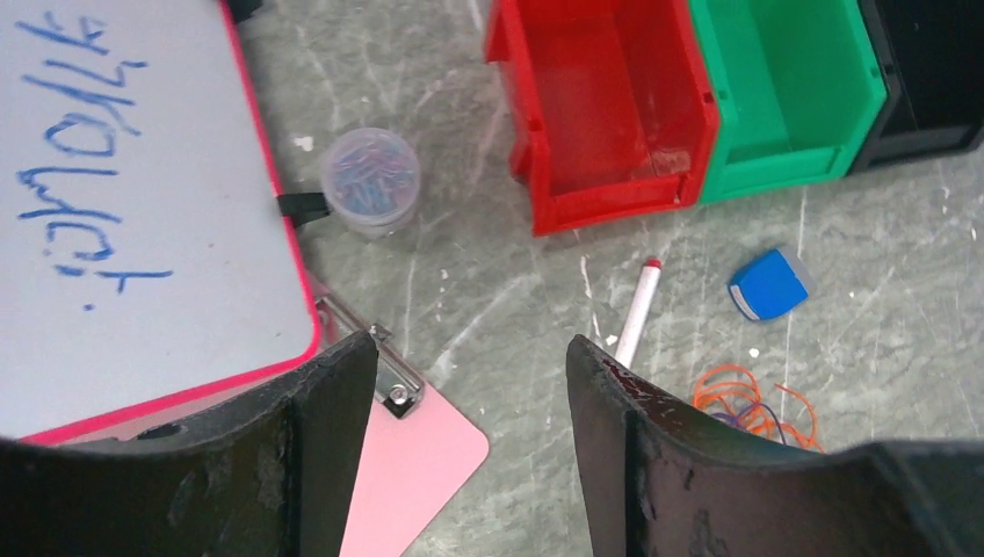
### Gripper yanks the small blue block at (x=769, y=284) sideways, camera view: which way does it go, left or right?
Left.

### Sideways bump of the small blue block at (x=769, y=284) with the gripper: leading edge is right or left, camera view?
Right.

